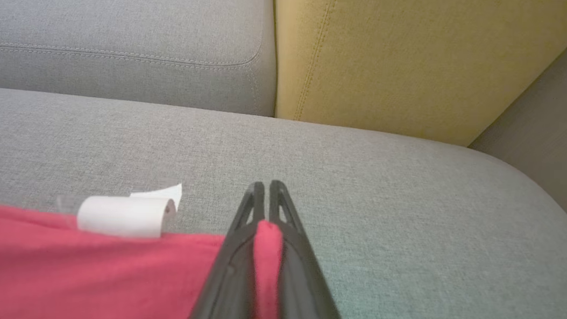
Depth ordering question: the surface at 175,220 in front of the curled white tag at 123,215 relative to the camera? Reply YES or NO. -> NO
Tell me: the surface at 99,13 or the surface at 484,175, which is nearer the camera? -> the surface at 484,175
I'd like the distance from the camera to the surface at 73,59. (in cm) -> 33.5 centimetres
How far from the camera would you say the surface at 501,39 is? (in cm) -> 28.5 centimetres
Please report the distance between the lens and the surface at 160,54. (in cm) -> 35.5 centimetres
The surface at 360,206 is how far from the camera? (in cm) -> 20.0 centimetres
